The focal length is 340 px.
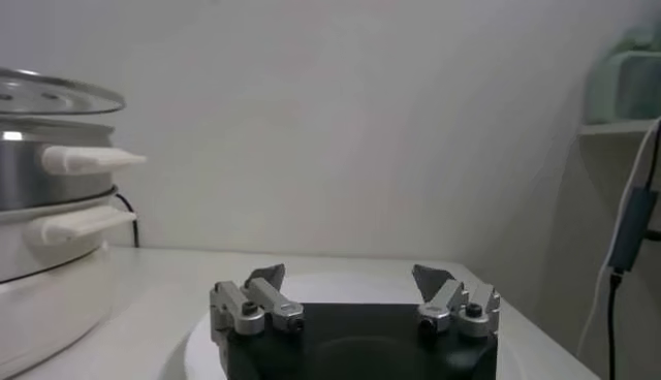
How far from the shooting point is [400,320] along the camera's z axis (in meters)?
0.15

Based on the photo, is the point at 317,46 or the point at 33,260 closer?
the point at 33,260

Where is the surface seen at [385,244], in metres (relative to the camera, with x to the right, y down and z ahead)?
(0.101, 0.103, 0.662)

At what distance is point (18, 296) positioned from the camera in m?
0.28

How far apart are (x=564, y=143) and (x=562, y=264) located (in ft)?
0.80

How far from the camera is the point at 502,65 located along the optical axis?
2.026 ft

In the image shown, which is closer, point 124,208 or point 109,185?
point 109,185

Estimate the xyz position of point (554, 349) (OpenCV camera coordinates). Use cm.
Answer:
(25.1, 18.0, 38.2)

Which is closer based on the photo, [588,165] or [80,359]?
[80,359]

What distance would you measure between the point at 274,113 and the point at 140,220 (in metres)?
0.33

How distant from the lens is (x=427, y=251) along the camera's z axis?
667 millimetres

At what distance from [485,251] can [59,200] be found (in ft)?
2.20

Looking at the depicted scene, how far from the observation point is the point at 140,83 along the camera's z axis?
2.016 feet

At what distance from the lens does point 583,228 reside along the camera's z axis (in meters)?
0.67

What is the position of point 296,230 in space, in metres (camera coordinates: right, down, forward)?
(-0.072, 0.076, 0.654)

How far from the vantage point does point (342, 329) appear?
14.4cm

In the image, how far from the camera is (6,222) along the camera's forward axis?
0.868 ft

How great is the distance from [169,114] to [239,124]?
0.426 ft

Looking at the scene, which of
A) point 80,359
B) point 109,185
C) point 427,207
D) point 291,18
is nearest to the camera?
point 80,359

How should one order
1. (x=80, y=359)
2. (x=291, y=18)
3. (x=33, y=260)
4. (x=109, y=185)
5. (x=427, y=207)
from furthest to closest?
(x=427, y=207) > (x=291, y=18) > (x=109, y=185) > (x=80, y=359) > (x=33, y=260)

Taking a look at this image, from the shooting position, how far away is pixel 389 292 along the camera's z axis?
0.48m

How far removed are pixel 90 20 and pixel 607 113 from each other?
0.94 metres

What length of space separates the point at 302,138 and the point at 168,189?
271mm
